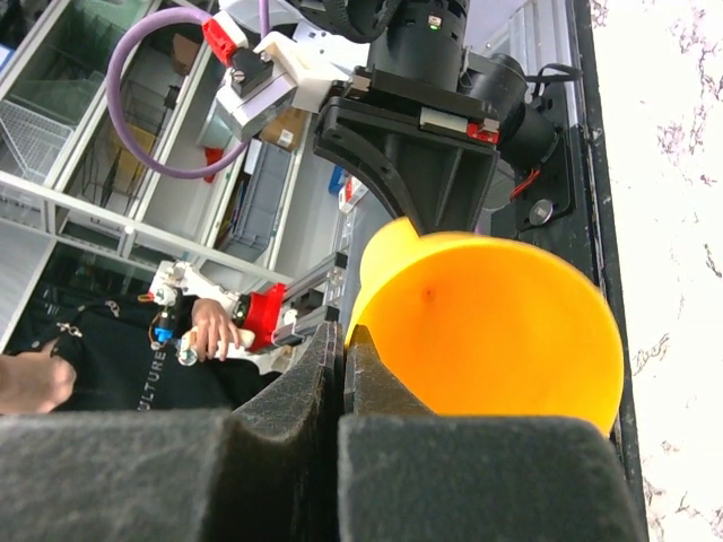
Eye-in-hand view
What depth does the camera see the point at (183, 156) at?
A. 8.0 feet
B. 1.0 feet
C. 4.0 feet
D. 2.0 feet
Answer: A.
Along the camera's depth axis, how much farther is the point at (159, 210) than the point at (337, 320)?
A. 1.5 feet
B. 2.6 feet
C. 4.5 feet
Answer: C.
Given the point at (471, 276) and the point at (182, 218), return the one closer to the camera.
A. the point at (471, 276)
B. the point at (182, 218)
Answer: A.
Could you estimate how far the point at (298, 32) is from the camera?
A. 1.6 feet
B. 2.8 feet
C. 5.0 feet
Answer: A.
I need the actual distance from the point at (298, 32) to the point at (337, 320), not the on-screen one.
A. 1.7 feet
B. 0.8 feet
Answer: A.
